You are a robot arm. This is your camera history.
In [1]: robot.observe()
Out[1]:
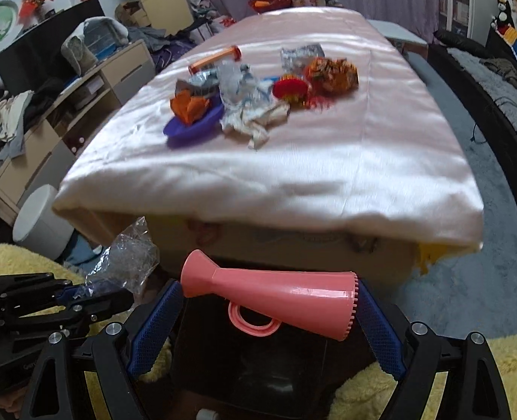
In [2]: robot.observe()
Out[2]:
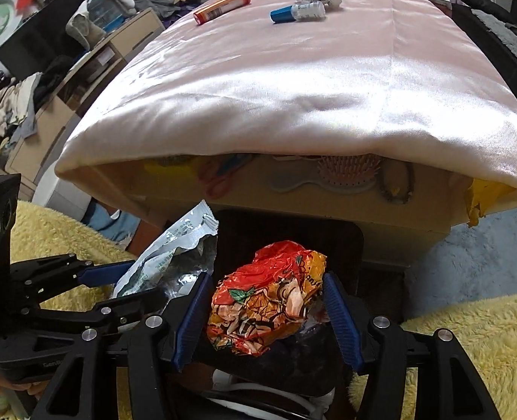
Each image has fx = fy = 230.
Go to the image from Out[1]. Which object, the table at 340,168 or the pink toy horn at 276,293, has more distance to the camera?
The table
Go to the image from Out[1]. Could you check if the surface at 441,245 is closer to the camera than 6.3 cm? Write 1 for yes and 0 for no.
0
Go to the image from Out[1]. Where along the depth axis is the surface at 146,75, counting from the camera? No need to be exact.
~145 cm
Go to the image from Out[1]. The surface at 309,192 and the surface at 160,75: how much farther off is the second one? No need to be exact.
~28 cm
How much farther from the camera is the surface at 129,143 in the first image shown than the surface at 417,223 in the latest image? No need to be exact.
6 cm
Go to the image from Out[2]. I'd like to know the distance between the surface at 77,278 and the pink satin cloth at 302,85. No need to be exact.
~22 cm
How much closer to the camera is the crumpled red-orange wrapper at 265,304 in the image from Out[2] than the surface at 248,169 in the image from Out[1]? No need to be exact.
8 cm
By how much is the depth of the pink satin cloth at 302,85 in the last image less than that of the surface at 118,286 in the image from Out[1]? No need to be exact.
3 cm
